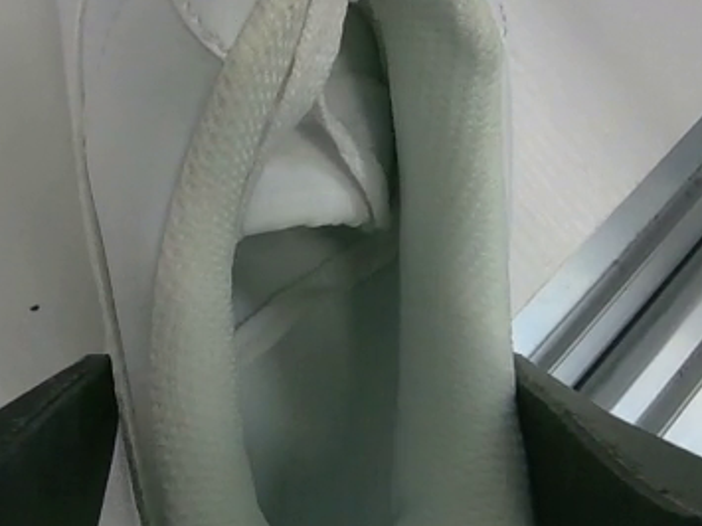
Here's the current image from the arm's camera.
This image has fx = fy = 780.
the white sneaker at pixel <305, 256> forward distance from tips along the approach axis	5.0 cm
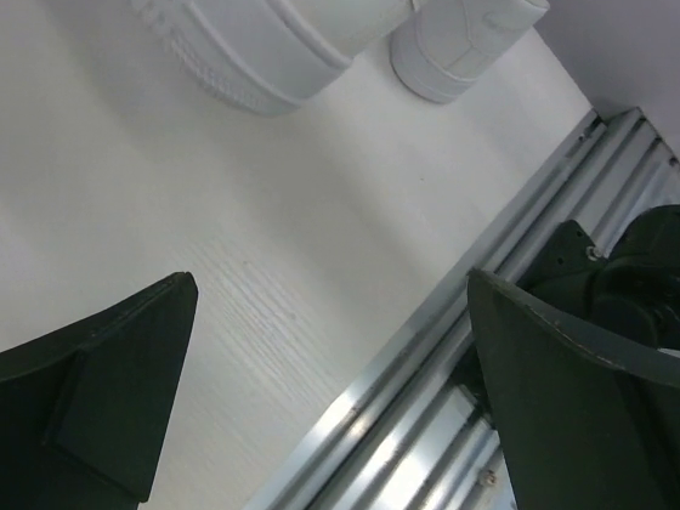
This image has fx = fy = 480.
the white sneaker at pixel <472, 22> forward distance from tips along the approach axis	23.5 cm
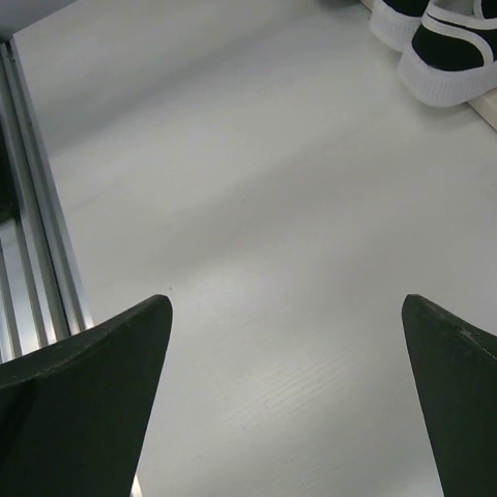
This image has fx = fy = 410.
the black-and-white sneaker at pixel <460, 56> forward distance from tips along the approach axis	27.6 cm
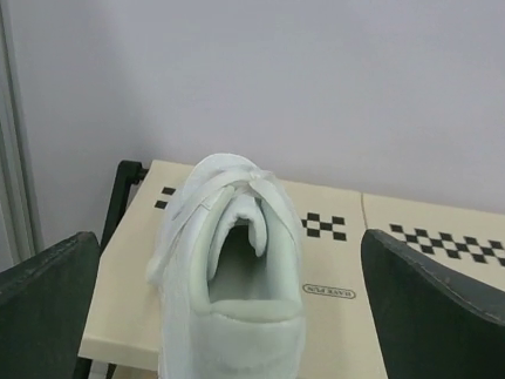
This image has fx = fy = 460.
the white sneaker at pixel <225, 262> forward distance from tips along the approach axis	6.2 cm
